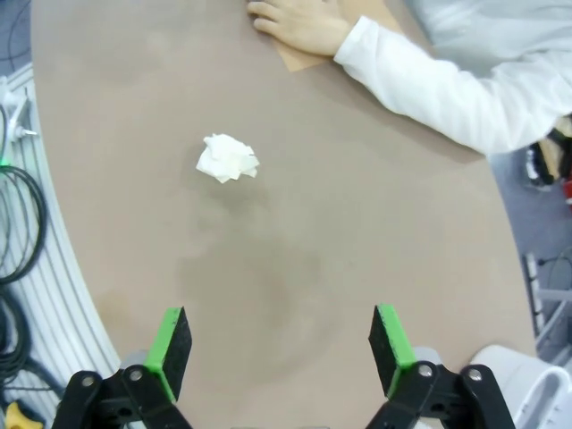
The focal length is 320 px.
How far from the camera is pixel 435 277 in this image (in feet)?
1.34

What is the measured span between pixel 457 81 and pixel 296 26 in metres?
0.22

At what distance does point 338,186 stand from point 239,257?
14.8cm

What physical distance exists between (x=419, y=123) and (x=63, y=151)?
0.49 m

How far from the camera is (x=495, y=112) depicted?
1.172ft

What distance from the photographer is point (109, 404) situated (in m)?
0.08

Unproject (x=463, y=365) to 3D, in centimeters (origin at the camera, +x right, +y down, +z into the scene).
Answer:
(27.2, 22.3, 41.2)

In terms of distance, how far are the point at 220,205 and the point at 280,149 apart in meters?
0.10

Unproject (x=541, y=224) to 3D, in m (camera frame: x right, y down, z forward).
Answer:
(1.524, 0.023, 1.515)

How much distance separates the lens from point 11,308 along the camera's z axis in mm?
427

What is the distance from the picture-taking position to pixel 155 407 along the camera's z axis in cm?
7.6

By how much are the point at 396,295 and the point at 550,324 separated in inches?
77.50

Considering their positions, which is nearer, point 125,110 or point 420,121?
point 125,110

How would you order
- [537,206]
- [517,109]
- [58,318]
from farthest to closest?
[537,206], [58,318], [517,109]

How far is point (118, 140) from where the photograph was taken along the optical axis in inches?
14.16

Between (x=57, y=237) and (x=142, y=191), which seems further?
(x=57, y=237)

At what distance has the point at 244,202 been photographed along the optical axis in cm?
37.8

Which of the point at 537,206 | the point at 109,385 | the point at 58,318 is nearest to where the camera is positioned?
the point at 109,385

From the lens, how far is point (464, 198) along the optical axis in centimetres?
42.4

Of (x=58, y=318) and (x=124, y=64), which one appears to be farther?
(x=58, y=318)

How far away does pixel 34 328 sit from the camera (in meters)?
0.45

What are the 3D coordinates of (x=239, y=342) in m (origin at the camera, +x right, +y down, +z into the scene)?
(-0.056, 0.146, 0.368)

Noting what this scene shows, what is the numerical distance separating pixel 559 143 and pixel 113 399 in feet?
7.84
